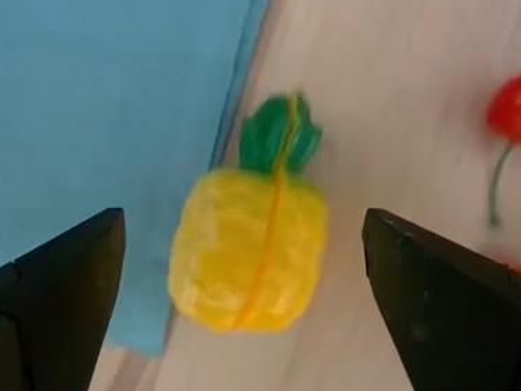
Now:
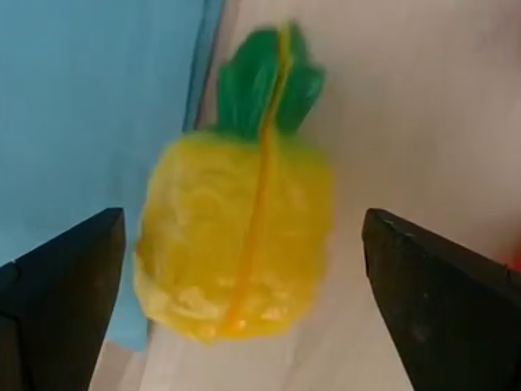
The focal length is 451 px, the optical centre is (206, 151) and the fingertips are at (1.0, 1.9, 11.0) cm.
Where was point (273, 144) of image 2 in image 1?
[283, 180]
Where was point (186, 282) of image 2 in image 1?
[214, 278]
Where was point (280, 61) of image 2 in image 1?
[290, 119]
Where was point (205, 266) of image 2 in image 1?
[229, 266]
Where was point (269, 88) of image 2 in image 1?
[281, 138]
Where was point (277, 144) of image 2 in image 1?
[287, 181]
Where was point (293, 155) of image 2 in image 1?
[297, 190]
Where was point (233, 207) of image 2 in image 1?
[252, 223]
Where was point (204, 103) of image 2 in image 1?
[226, 152]
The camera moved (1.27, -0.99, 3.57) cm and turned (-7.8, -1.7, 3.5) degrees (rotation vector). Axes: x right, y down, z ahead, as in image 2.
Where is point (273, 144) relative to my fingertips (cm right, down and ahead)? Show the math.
Match in image 1: (283, 180)
Lens distortion: small
Without the rotation = (283, 180) rotated by (7.8, 1.7, -3.5) degrees = (297, 113)
Shift in y = 113 - 144 = -31 px
Pixels from centre = 113 - 151 = -38 px
Depth = (focal length * move down - pixels from centre * move ahead) / shift = (451 * (-0.99) - (-38) * 3.57) / (-31) = (-446.49 - (-135.66)) / (-31) = -310.83 / (-31) = 10.0 cm
Right of the camera = (x - centre x) * depth / focal length = (273 - 206) * 10.0 / 451 = 1.5 cm
Down from the camera = (y - centre y) * depth / focal length = (144 - 151) * 10.0 / 451 = -0.2 cm
From the fingertips = (right, down, depth) - fingertips = (1.5, -0.2, 10.0) - (1.0, 1.9, 11.0) = (0.5, -2.1, -1.0) cm
Would the fingertips close on that exact spot? no
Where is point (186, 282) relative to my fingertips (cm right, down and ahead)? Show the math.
Match in image 1: (214, 278)
Lens distortion: small
Without the rotation = (214, 278) rotated by (7.8, 1.7, -3.5) degrees = (233, 213)
Shift in y = 213 - 282 = -69 px
Pixels from centre = 213 - 151 = 62 px
Depth = (focal length * move down - pixels from centre * move ahead) / shift = (451 * (-0.99) - 62 * 3.57) / (-69) = (-446.49 - 221.34) / (-69) = -667.83 / (-69) = 9.7 cm
Right of the camera = (x - centre x) * depth / focal length = (186 - 206) * 9.7 / 451 = -0.4 cm
Down from the camera = (y - centre y) * depth / focal length = (282 - 151) * 9.7 / 451 = 2.8 cm
From the fingertips = (right, down, depth) - fingertips = (-0.4, 2.8, 9.7) - (1.0, 1.9, 11.0) = (-1.4, 0.9, -1.3) cm
Would the fingertips close on that exact spot? yes
